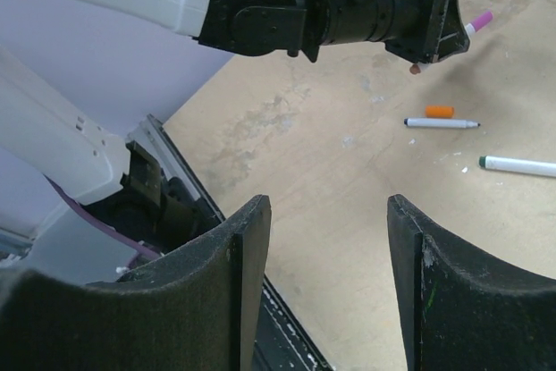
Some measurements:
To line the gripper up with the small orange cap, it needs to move 120 mm to the right.
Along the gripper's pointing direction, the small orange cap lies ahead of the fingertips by 242 mm.
